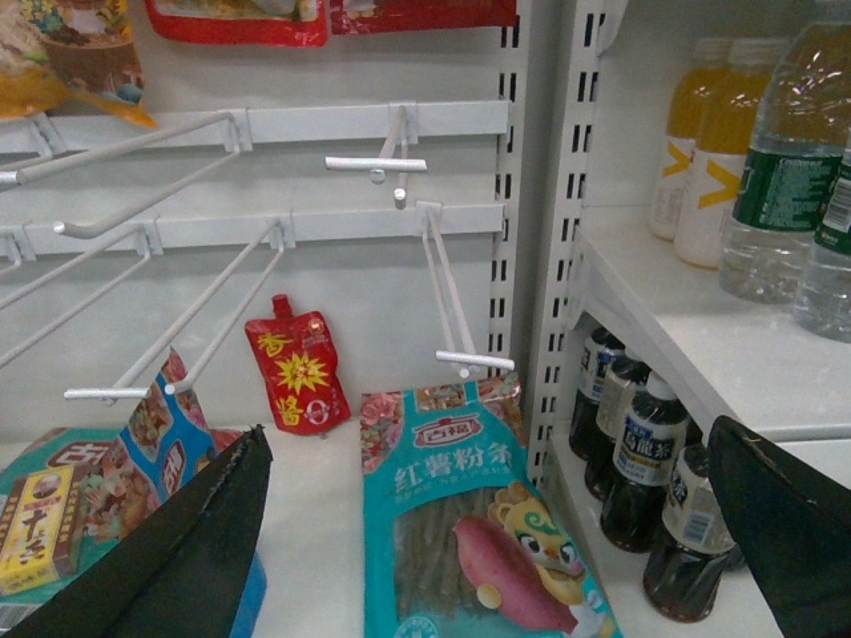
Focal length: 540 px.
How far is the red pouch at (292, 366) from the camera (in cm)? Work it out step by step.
Real span ≈ 9.0 cm
Edges: (264, 376), (336, 352)
Span in pixels = √((336 - 264)² + (376 - 352)²) = 76 px
Distance from the camera = focal length · real span / span in pixels = 540 · 9.0 / 76 = 63.9 cm
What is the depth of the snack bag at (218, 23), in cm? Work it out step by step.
Real span ≈ 13.8 cm
Edges: (152, 23), (325, 23)
Span in pixels = 325 - 152 = 173 px
Distance from the camera = focal length · real span / span in pixels = 540 · 13.8 / 173 = 43.1 cm
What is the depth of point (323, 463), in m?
0.614
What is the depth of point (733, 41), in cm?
42.8
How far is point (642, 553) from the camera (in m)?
0.561
